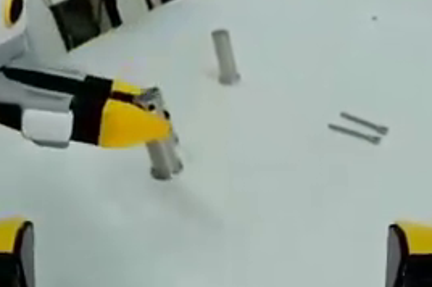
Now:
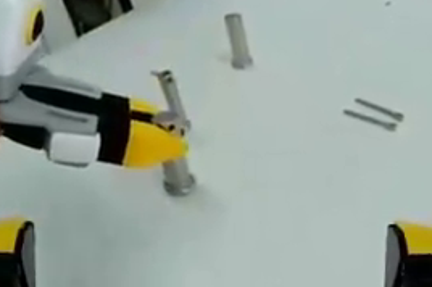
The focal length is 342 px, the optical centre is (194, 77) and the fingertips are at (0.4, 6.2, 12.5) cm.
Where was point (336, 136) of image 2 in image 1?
[323, 149]
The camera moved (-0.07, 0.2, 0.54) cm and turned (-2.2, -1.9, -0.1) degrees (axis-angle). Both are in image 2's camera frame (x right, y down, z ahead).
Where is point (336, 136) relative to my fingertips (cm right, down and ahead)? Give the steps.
In image 1: (323, 149)
Lens distortion: too large to triangulate
Estimated depth ≈ 26.9 cm
Right of the camera ≈ 12.0 cm
Down from the camera ≈ 5.0 cm
Offset = (right, down, depth) − fingertips = (12.0, 5.0, 26.9) − (0.4, 6.2, 12.5) = (11.6, -1.2, 14.4) cm
Between the fingers? no
